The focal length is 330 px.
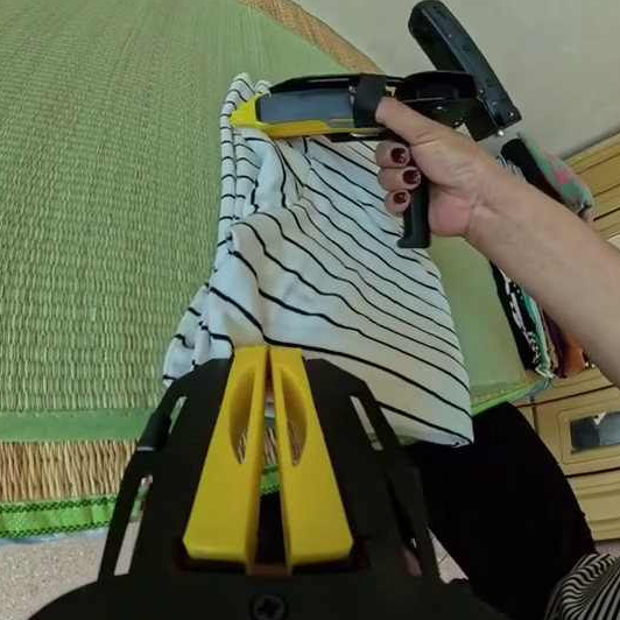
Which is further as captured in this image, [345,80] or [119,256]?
[345,80]

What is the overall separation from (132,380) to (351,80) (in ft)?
0.81

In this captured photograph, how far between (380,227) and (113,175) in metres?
0.25

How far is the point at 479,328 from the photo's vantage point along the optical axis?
1.705 ft

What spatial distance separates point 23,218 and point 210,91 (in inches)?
9.13

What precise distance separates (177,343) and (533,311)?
0.86 m

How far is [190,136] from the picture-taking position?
23.8 cm

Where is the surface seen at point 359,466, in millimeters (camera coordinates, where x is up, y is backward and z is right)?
(-38, -75, 13)

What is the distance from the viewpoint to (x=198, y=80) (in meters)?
0.28

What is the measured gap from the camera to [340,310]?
227 mm

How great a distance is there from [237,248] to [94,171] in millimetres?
107

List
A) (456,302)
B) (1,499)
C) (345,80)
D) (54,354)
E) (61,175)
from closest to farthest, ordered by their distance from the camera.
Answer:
1. (1,499)
2. (54,354)
3. (61,175)
4. (345,80)
5. (456,302)

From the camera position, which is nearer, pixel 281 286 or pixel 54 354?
pixel 54 354

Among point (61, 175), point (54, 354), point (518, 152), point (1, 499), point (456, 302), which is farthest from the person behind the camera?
point (518, 152)

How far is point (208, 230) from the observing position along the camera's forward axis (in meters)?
0.21

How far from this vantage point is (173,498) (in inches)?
2.40

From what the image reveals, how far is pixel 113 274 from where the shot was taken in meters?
0.15

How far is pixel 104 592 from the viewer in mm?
36

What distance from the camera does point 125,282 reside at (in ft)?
0.51

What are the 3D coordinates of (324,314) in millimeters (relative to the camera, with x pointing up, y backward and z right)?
(-2, -214, 10)

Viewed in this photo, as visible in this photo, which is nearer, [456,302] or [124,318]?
[124,318]

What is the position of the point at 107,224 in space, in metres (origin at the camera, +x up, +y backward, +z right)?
(0.053, -0.163, -0.113)

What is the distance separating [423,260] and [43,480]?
14.89 inches
